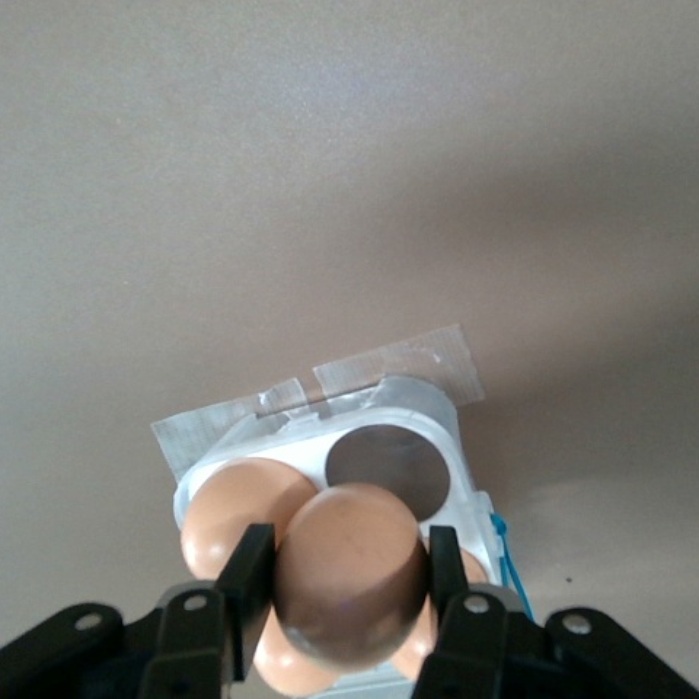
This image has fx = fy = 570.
(1) Give me the width of the brown egg @ (350, 571), please.
a) 84 millimetres
b) 40 millimetres
Solution: b
(2) What's the range from the camera to the brown egg @ (350, 571)?
a) 140 millimetres
b) 272 millimetres
c) 72 millimetres
d) 531 millimetres
Solution: a
